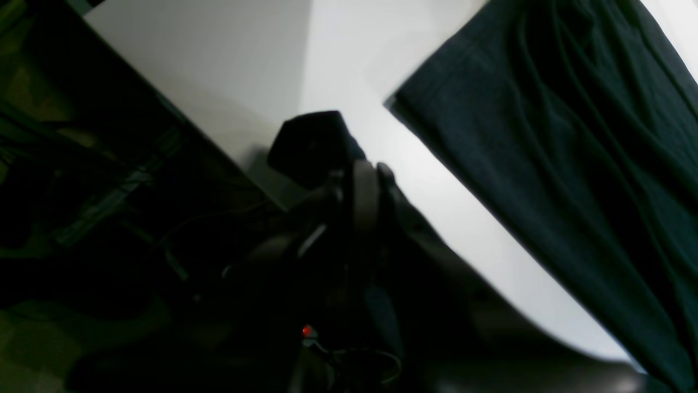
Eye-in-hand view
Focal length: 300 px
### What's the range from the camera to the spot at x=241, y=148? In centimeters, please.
About 19.1 centimeters

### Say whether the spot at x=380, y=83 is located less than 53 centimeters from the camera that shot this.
Yes

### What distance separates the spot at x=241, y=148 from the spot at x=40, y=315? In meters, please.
About 0.930 meters

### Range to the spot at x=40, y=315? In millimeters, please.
About 712 millimeters

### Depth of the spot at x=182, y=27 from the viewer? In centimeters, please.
About 19.3 centimeters

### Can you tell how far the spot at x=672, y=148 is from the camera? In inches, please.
About 11.0 inches

